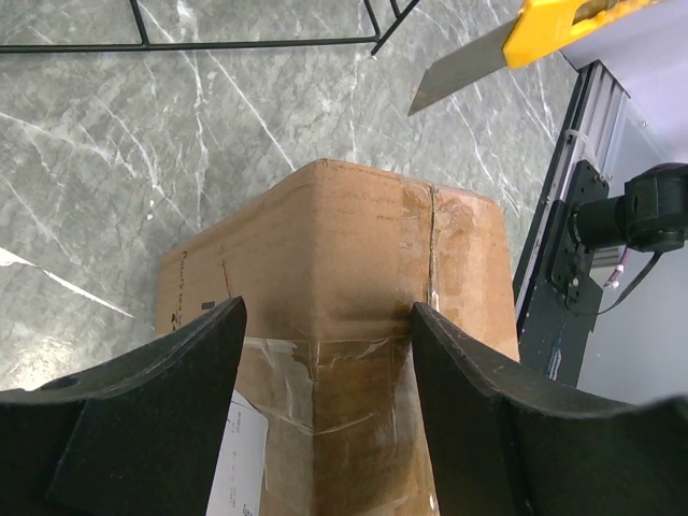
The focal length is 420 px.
Q1. If the bare blade at pixel column 476, row 59 were pushed directly away from the centre of the photo, which way would it move in the image, right or left? Answer in JSON.
A1. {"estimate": "right"}

Q2. Relative to the bare blade at pixel column 476, row 59, is a rightward gripper move in the camera view a move away from or toward it? Answer in JSON.
A2. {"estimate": "toward"}

